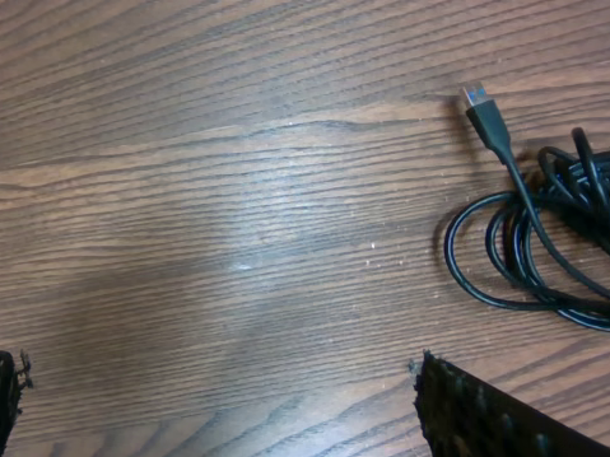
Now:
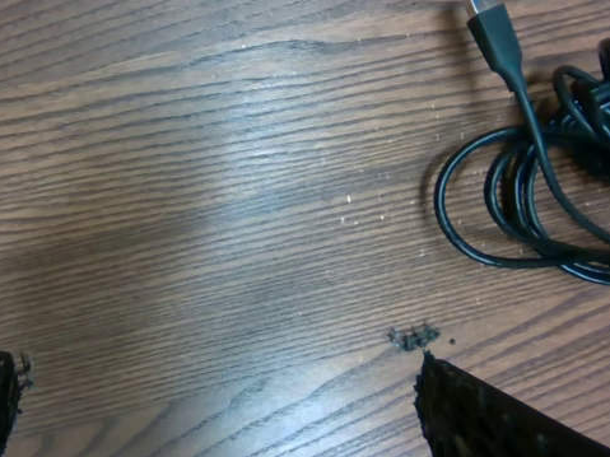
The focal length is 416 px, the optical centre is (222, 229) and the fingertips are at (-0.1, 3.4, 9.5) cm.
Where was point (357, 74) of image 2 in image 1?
[379, 147]
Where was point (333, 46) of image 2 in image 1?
[360, 125]
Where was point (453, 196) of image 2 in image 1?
[461, 248]
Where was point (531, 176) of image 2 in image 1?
[527, 234]
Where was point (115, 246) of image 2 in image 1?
[181, 273]
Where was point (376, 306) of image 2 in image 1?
[396, 338]
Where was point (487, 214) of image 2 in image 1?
[491, 264]
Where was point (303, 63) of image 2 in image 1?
[337, 137]
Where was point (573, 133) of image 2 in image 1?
[559, 199]
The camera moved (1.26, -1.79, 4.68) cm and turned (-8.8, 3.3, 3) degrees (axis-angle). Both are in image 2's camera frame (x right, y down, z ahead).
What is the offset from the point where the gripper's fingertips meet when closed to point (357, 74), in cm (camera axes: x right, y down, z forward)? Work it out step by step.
Same point in image 1: (379, 147)
Lens distortion: small
Without the rotation = (379, 147) rotated by (8.8, -3.3, -3) degrees = (352, 73)
Disparity in x = 352 - 357 = -5 px, too small to triangulate
Depth ≈ 19.4 cm
Right of the camera = (x - centre x) · depth / focal length = (357 - 222) · 19.4 / 416 = 6.3 cm
Down from the camera = (y - centre y) · depth / focal length = (74 - 229) · 19.4 / 416 = -7.2 cm
From the fingertips = (right, down, depth) - fingertips = (6.3, -7.2, 19.4) - (-0.1, 3.4, 9.5) = (6.4, -10.6, 9.9) cm
Between the fingers? no
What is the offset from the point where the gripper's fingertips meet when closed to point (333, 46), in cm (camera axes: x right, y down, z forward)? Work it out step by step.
Same point in image 1: (360, 125)
Lens distortion: small
Without the rotation = (360, 125) rotated by (8.8, -3.3, -3) degrees = (333, 49)
Disparity in y = 49 - 46 = 3 px, too small to triangulate
Depth ≈ 19.1 cm
Right of the camera = (x - centre x) · depth / focal length = (333 - 222) · 19.1 / 416 = 5.1 cm
Down from the camera = (y - centre y) · depth / focal length = (46 - 229) · 19.1 / 416 = -8.4 cm
From the fingertips = (right, down, depth) - fingertips = (5.1, -8.4, 19.1) - (-0.1, 3.4, 9.5) = (5.2, -11.8, 9.6) cm
Between the fingers? no
